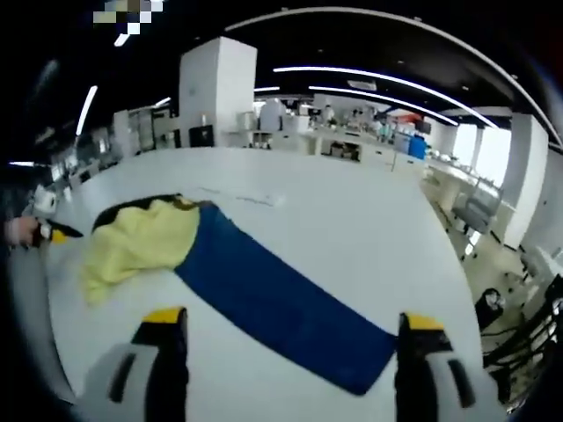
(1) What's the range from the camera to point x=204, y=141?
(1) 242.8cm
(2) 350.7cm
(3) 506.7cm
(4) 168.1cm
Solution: (1)
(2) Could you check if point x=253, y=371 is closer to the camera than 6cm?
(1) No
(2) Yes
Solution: (1)
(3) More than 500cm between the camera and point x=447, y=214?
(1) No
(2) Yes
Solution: (1)
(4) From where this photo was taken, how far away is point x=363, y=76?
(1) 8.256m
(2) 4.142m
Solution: (2)
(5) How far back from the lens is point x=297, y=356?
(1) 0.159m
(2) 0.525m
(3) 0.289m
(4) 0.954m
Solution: (1)
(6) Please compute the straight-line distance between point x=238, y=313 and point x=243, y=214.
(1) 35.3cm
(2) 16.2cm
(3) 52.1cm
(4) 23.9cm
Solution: (4)
